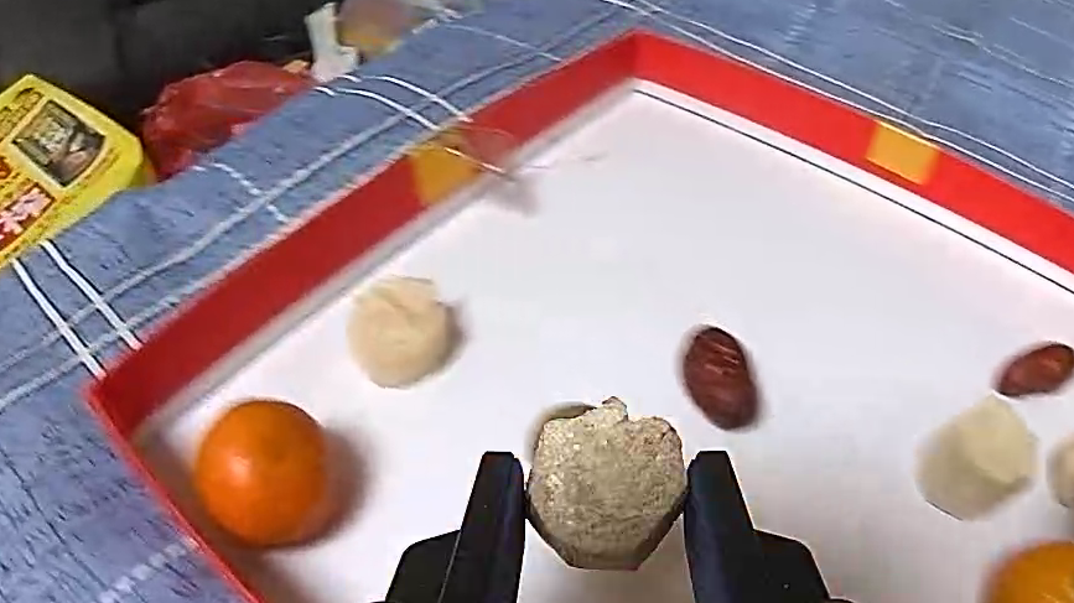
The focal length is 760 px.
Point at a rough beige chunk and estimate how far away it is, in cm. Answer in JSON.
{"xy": [607, 479], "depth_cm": 11.3}
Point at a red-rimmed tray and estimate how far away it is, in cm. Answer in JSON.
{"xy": [676, 190], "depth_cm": 27.6}
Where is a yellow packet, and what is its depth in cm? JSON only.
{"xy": [36, 156], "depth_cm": 61.6}
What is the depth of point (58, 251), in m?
0.229
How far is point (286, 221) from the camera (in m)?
0.241
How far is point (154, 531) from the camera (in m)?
0.159
